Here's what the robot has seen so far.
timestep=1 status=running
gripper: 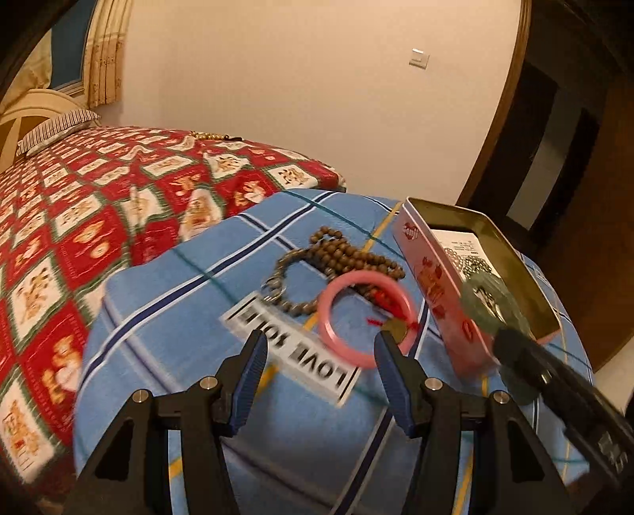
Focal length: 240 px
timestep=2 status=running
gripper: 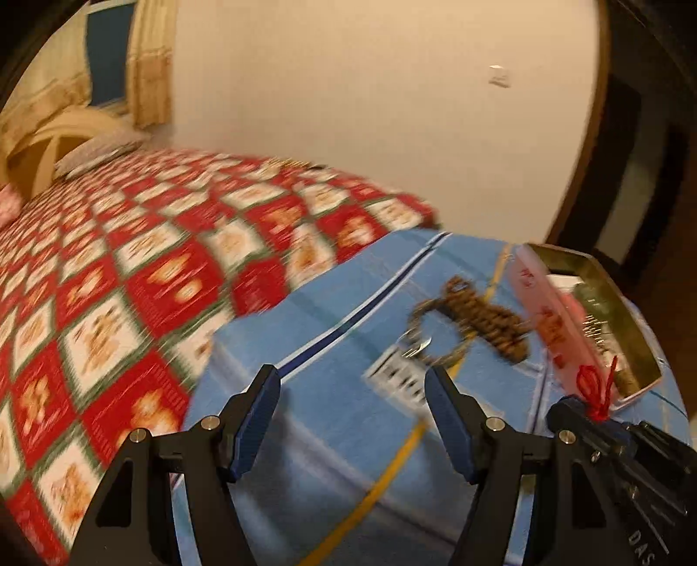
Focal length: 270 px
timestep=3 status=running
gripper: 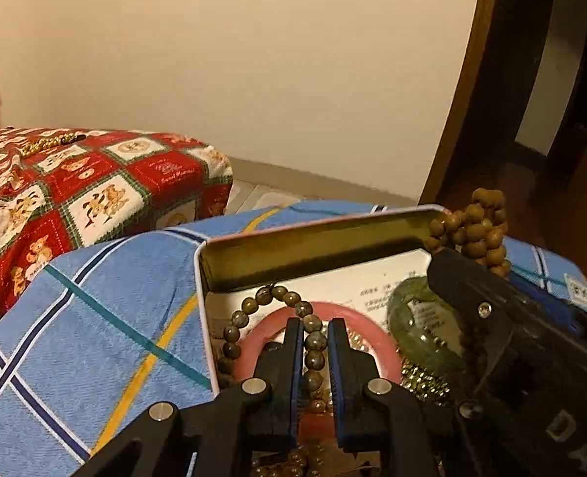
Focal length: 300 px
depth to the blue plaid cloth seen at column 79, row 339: 13.7 cm
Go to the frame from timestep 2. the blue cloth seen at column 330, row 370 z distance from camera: 15.2 cm
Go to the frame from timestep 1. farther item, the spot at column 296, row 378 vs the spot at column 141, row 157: the spot at column 141, row 157
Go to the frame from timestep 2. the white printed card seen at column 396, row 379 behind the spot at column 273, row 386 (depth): 5.5 cm
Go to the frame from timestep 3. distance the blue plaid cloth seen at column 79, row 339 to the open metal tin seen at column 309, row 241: 14.9 cm
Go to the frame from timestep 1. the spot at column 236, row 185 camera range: 30.0 cm
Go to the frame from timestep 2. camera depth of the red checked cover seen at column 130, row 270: 20.6 cm
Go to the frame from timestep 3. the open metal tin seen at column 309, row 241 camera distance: 16.2 cm
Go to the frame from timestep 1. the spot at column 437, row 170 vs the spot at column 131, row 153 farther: the spot at column 437, row 170
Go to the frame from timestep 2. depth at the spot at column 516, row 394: 16.4 cm
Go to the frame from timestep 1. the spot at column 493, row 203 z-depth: 226.4 cm
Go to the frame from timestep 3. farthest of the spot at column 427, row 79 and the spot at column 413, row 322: the spot at column 427, row 79
